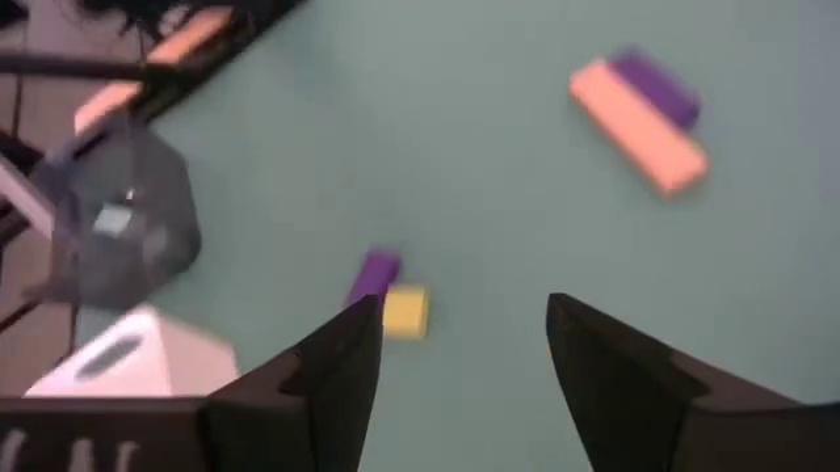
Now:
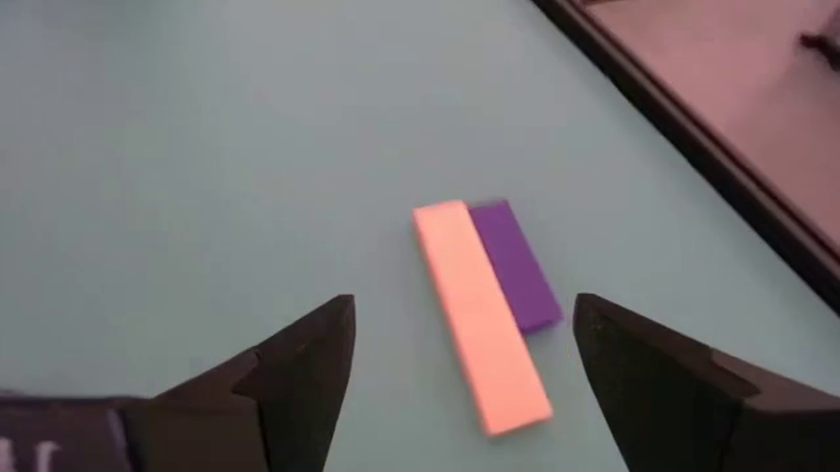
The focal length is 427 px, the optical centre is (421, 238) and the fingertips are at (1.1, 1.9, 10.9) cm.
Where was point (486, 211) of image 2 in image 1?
[622, 64]
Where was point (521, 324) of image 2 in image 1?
[678, 120]
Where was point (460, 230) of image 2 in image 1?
[607, 79]
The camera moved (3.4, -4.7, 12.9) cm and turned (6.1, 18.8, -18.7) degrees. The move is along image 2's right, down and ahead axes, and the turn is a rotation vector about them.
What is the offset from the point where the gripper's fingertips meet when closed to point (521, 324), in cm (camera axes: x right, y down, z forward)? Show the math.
In image 1: (678, 120)
Lens distortion: small
Corrected for the turn = (678, 120) rotated by (-6.1, -18.8, 18.7) degrees = (527, 234)
Disparity in y = 234 - 324 = -90 px
Pixels from centre = 234 - 238 = -4 px
Depth = (focal length * move down - pixels from centre * move ahead) / disparity = (427 * (-4.7) - (-4) * 12.9) / (-90) = (-2006.9 - (-51.6)) / (-90) = -1955.3 / (-90) = 21.7 cm
Right of the camera = (x - centre x) * depth / focal length = (521 - 421) * 21.7 / 427 = 5.1 cm
Down from the camera = (y - centre y) * depth / focal length = (324 - 238) * 21.7 / 427 = 4.4 cm
From the fingertips = (right, down, depth) - fingertips = (5.1, 4.4, 21.7) - (1.1, 1.9, 10.9) = (4.0, 2.5, 10.8) cm
Between the fingers? no
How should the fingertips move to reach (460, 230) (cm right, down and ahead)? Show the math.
In image 1: (607, 79)
Lens distortion: small
Corrected for the turn = (607, 79) rotated by (-6.1, -18.8, 18.7) degrees = (484, 179)
Disparity in y = 179 - 230 = -51 px
Pixels from centre = 179 - 238 = -59 px
Depth = (focal length * move down - pixels from centre * move ahead) / disparity = (427 * (-4.7) - (-59) * 12.9) / (-51) = (-2006.9 - (-761.1)) / (-51) = -1245.8 / (-51) = 24.4 cm
Right of the camera = (x - centre x) * depth / focal length = (460 - 421) * 24.4 / 427 = 2.2 cm
Down from the camera = (y - centre y) * depth / focal length = (230 - 238) * 24.4 / 427 = -0.5 cm
From the fingertips = (right, down, depth) - fingertips = (2.2, -0.5, 24.4) - (1.1, 1.9, 10.9) = (1.1, -2.4, 13.5) cm
Between the fingers? no
